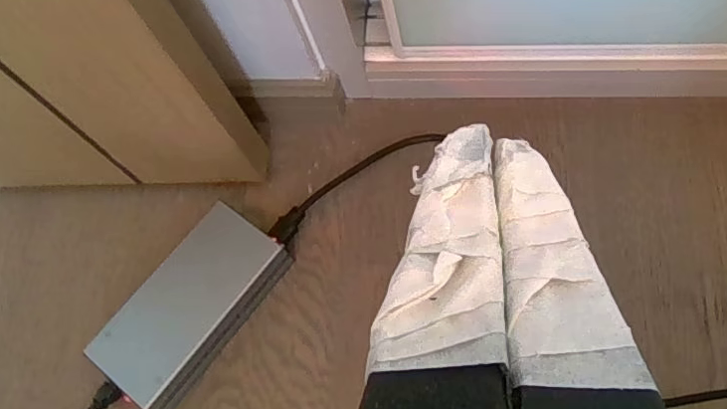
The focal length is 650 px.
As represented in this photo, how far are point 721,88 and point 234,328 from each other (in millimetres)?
623

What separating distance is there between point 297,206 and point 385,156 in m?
0.119

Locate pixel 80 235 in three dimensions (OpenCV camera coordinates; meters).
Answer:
(-0.341, 0.036, 0.821)

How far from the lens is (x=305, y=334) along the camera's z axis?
713 mm

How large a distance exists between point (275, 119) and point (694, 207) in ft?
1.663

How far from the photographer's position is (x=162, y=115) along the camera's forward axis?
0.632m

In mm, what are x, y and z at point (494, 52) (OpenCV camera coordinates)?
(154, -177, 731)

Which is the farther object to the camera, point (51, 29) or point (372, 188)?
point (372, 188)

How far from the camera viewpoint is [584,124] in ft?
2.455

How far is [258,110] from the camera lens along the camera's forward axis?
2.651 feet

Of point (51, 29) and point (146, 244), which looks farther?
point (146, 244)

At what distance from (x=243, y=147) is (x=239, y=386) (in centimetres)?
25.3

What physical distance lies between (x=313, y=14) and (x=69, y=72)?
23.5 cm

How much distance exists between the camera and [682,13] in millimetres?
636

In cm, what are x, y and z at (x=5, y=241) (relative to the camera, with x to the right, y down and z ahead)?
(-43.7, 4.4, 83.8)

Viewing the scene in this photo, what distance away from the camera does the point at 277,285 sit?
74.0cm

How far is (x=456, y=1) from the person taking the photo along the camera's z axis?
65.7cm

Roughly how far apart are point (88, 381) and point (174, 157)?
264 mm

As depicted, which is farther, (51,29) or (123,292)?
(123,292)

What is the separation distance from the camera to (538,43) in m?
0.711

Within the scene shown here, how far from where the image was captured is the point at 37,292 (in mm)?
802
